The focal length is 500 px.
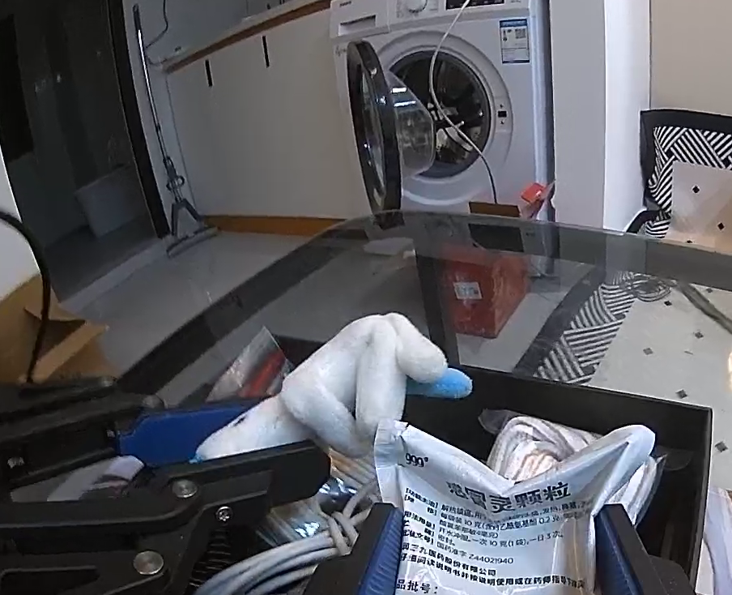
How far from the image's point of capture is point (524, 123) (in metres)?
1.09

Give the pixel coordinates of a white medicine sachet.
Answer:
[500, 524]

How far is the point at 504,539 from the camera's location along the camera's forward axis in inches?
4.34

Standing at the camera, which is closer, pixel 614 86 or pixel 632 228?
pixel 614 86

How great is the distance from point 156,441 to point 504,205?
1137 mm

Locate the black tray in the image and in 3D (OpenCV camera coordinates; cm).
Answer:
(686, 484), at (8.8, 5.0, 11.0)

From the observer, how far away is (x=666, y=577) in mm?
70

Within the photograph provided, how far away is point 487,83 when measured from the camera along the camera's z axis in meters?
1.10

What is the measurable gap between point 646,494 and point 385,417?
0.255 feet

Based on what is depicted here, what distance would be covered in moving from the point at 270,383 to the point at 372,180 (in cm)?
116.4

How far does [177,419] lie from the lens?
0.502ft

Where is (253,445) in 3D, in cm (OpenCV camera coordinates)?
(-3.5, 4.2, 14.2)

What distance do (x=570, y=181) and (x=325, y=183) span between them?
0.92 m

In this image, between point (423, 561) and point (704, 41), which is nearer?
point (423, 561)

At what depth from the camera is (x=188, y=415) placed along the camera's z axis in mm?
155

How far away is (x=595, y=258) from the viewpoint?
16.71 inches

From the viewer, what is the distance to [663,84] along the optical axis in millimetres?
1269

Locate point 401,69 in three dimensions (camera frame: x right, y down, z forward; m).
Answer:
(0.057, -0.602, 1.215)
